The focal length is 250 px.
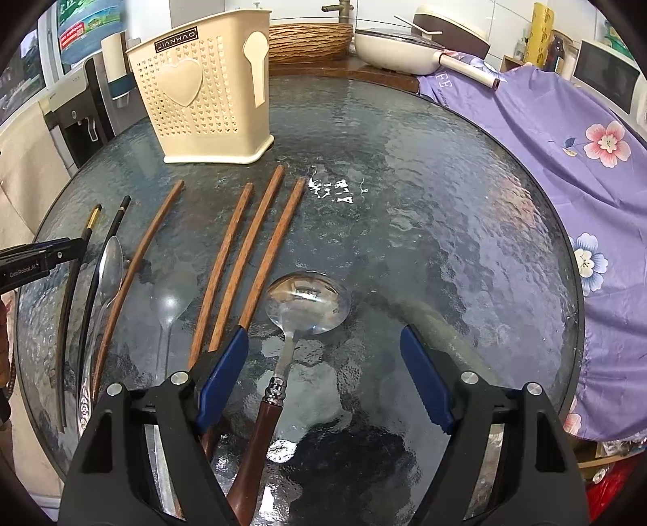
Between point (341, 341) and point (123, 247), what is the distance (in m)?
0.201

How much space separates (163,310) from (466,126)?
49.6 cm

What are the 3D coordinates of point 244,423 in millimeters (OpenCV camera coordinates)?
(-41, 84, 105)

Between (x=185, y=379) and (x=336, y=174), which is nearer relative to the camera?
(x=185, y=379)

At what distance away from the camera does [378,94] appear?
0.402 metres

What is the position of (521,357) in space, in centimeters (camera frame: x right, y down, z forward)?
(13.8, 6.7, 12.3)

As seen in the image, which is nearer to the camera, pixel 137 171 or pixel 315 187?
pixel 315 187

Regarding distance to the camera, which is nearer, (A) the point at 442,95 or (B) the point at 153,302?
(B) the point at 153,302

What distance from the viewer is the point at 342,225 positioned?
18.5cm

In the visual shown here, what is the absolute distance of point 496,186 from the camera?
23.3 centimetres

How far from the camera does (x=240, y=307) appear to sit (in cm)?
14.4

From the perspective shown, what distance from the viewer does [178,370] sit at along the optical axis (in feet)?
0.387

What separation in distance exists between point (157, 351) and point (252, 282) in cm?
7.9

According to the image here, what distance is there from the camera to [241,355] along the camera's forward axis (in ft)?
0.304

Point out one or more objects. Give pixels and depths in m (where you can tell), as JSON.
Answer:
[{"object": "wooden basket", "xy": [311, 37]}, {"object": "white pan", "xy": [396, 45]}, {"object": "clear plastic spoon", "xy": [174, 294]}, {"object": "round glass table", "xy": [445, 201]}, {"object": "cream utensil holder", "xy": [201, 104], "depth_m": 0.180}, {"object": "wooden-handled metal spoon", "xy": [307, 303], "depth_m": 0.131}]

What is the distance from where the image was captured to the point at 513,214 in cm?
20.7

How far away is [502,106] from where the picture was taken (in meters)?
0.435

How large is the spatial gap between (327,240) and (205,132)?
172mm
